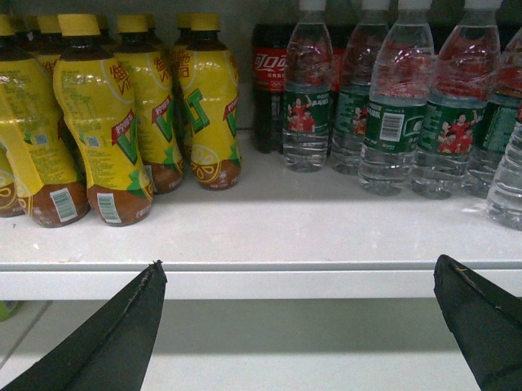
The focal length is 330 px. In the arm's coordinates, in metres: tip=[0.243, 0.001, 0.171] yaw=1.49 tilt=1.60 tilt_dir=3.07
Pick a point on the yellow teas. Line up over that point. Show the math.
Yellow teas: pixel (107, 122)
Spot straight below the gripper: below the image
Offset right in the image ≈ -0.154 m
Offset up in the image ≈ 0.217 m
Image right, in the arm's axes = (cos(yaw), sin(yaw)) = (cos(1.49), sin(1.49)) = (0.081, 0.997)
Image up, in the arm's axes = (-sin(yaw), cos(yaw)) = (-0.997, 0.081)
Move = offset right × image right + offset up × image up = -0.154 × (0.081, 0.997) + 0.217 × (-0.997, 0.081) = (-0.229, -0.136) m
Target = tip + move = (0.243, 0.001) + (-0.229, -0.136) = (0.014, -0.135) m
Length of the move = √((-0.229)² + (-0.136)²) = 0.266 m
Lined up already (within 0.02 m)? 0.266 ≥ 0.02, so no
